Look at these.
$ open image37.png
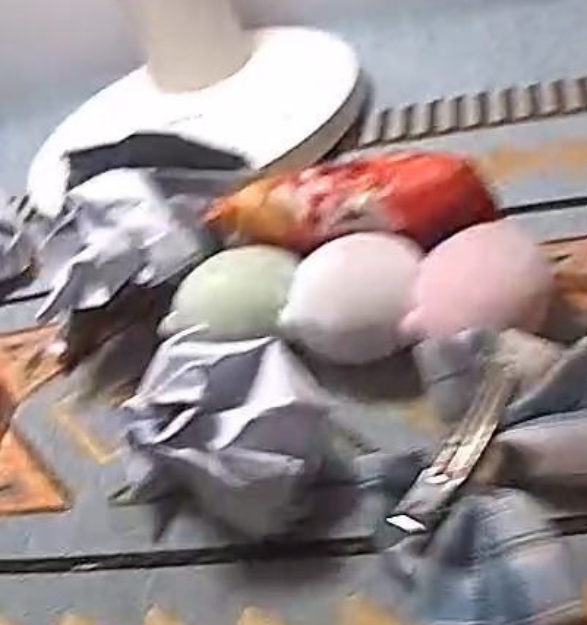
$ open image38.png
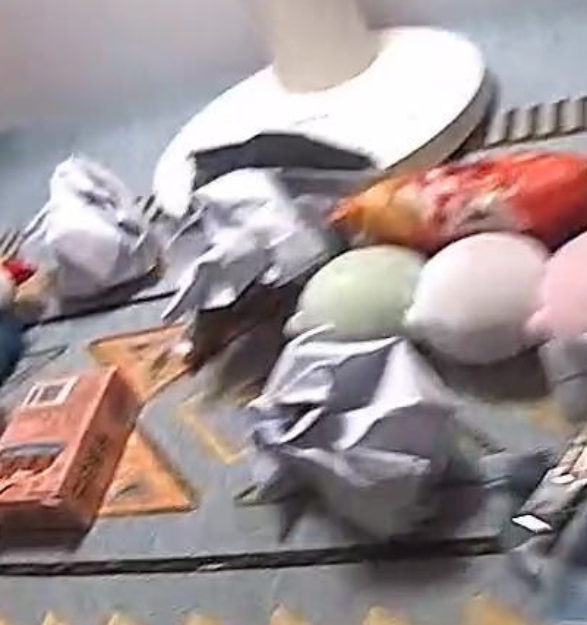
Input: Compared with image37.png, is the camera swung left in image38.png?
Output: yes
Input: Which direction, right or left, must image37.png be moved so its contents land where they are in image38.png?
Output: right
